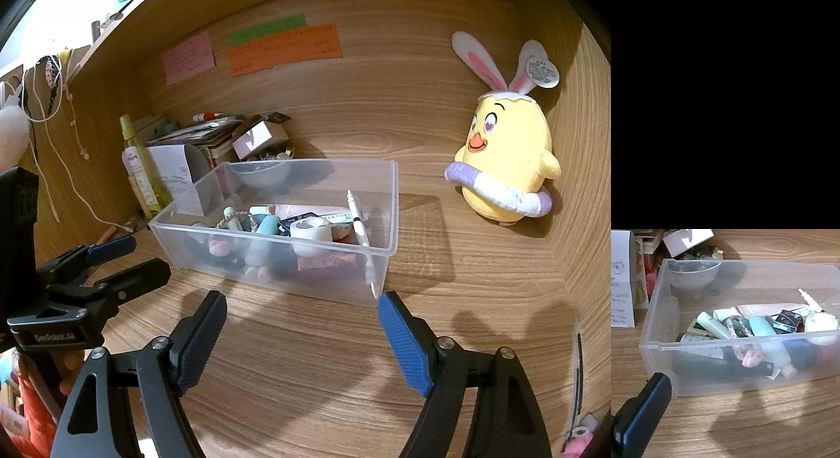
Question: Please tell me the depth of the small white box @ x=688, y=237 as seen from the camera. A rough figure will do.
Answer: 29 cm

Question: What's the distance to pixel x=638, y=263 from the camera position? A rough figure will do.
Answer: 27 cm

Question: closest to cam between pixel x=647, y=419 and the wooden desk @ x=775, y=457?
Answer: pixel x=647, y=419

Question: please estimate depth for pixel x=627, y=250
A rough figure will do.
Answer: 21 cm

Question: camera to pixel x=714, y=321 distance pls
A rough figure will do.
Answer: 24 cm

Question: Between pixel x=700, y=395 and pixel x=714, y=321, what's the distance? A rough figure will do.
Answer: 8 cm

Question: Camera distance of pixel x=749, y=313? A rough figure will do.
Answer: 29 cm

